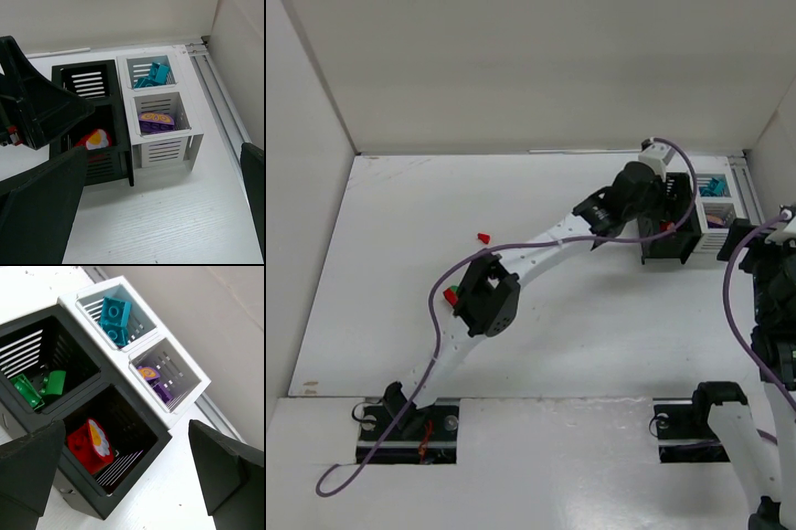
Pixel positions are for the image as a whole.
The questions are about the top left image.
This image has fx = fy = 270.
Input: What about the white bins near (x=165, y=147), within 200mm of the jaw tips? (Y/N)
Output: N.
